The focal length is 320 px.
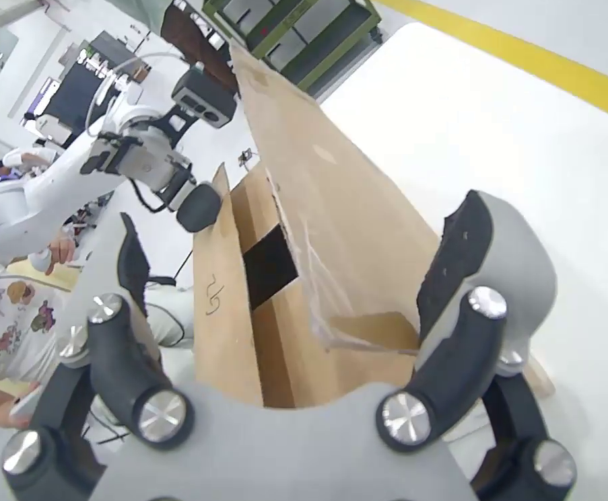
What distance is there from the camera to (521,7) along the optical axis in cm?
110.9

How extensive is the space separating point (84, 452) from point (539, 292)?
10.9cm

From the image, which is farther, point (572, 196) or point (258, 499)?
point (572, 196)

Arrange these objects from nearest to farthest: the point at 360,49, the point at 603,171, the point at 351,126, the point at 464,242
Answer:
the point at 464,242 → the point at 603,171 → the point at 351,126 → the point at 360,49

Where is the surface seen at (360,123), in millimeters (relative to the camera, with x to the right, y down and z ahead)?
(96, -223, 544)

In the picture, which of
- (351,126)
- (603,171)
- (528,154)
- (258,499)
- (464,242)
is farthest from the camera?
(351,126)

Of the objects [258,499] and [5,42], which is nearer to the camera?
[258,499]

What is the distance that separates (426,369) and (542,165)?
35.0 cm

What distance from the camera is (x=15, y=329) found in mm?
860

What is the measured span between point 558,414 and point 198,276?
355mm

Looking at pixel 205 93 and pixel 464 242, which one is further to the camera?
pixel 205 93

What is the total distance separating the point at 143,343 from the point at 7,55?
6.65 metres

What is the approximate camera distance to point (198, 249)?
39.1 cm

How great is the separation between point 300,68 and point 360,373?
1898 mm

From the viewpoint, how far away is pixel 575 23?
0.95 metres

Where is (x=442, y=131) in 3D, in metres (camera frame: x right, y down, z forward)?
(0.188, -0.160, 0.420)

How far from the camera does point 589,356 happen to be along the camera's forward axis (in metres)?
0.26

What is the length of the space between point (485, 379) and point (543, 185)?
330mm

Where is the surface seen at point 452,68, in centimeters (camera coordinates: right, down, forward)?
(22.3, -27.2, 44.5)

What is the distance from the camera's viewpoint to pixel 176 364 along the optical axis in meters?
0.85

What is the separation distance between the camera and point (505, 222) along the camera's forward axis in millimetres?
84

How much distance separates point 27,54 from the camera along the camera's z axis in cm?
411.1

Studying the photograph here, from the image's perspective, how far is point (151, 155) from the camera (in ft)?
1.09
